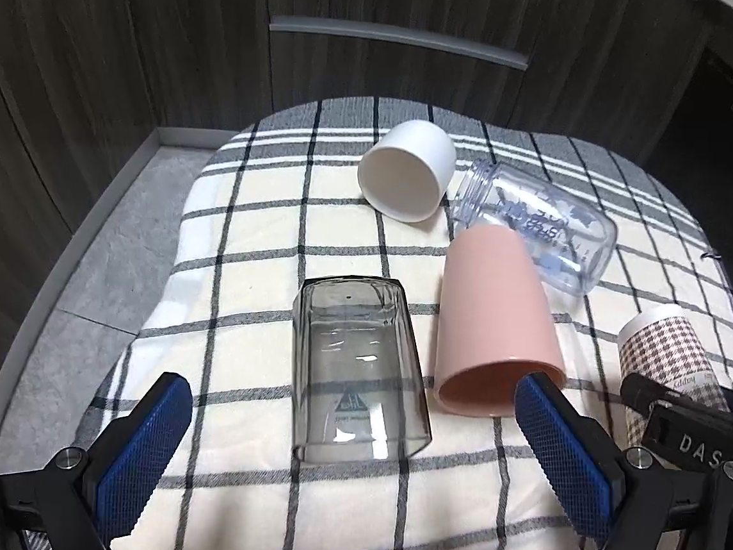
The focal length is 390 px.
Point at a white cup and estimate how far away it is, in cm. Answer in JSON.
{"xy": [410, 179], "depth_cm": 28.5}
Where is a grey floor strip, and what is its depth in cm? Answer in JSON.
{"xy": [102, 278], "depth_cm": 82.5}
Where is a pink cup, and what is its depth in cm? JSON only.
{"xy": [493, 323], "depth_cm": 18.8}
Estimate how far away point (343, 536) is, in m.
0.174
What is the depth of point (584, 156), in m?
0.410
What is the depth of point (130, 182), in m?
0.994
